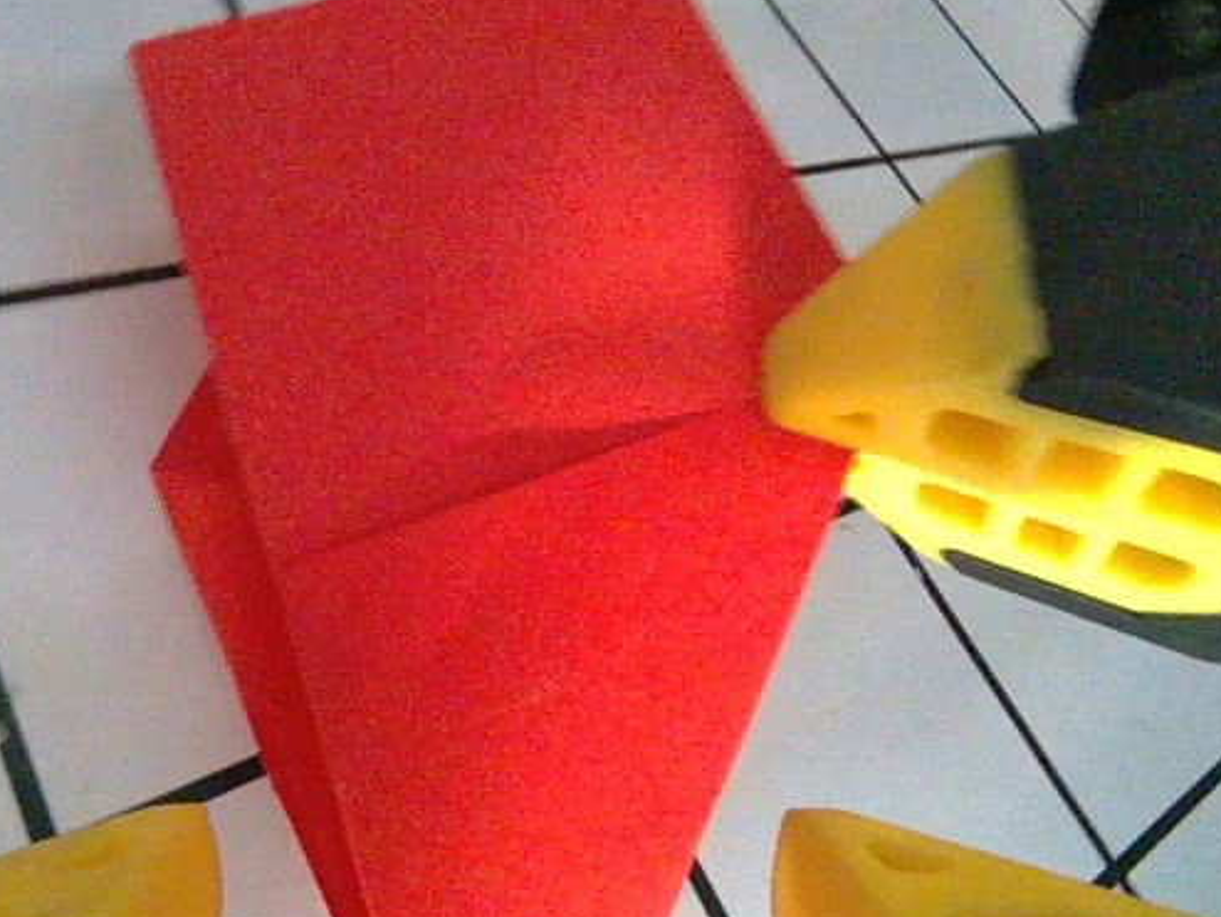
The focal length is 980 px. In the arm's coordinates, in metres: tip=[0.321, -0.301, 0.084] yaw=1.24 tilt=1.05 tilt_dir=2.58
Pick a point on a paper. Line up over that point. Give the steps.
Paper: at (485, 522)
Spot straight below the gripper: (407, 899)
Gap right in the picture ~ 0.007 m
Gap up in the picture ~ 0.048 m
Picture right, in the arm's axes = (cos(yaw), sin(yaw)) = (cos(1.24), sin(1.24)) = (0.325, 0.946)
Picture up, in the arm's axes = (-sin(yaw), cos(yaw)) = (-0.946, 0.325)
Move = gap right * picture right + gap up * picture up = 0.007 * (0.325, 0.946) + 0.048 * (-0.946, 0.325) = (-0.043, 0.022) m
Goal = tip + move = (0.321, -0.301) + (-0.043, 0.022) = (0.278, -0.279) m
Distance to move = sqrt((-0.043)**2 + 0.022**2) = 0.048 m
Already lined up (within 0.02 m)? 0.048 >= 0.02, so no
